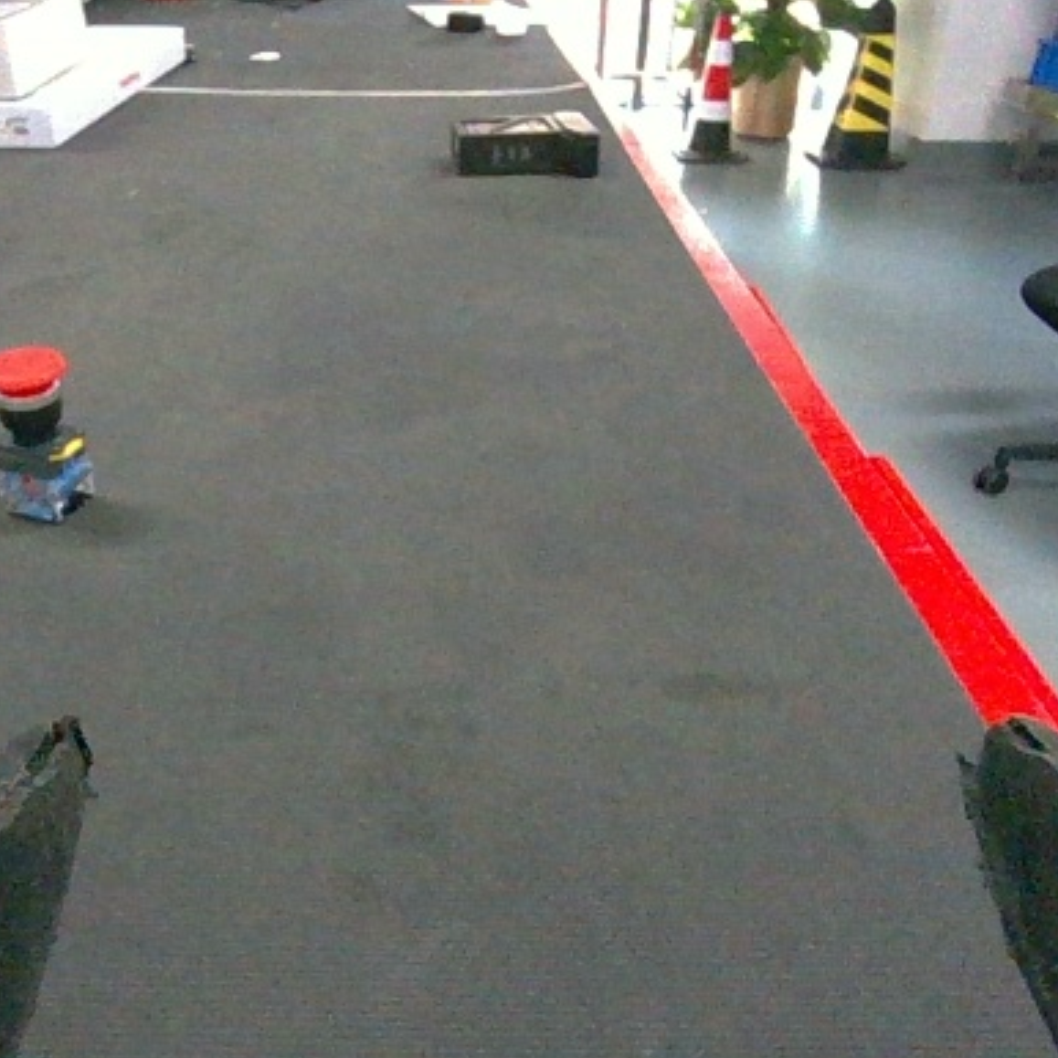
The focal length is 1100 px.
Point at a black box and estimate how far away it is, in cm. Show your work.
Location: (533, 143)
Endpoints: (453, 145), (598, 145)
Apparent span = 598 − 453 = 145 px
Physical span ≈ 14.3 cm
Depth = focal length × physical span / apparent span = 1100 × 14.3 / 145 = 108.5 cm
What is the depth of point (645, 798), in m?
0.392
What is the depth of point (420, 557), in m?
0.523
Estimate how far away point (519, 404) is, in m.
0.672
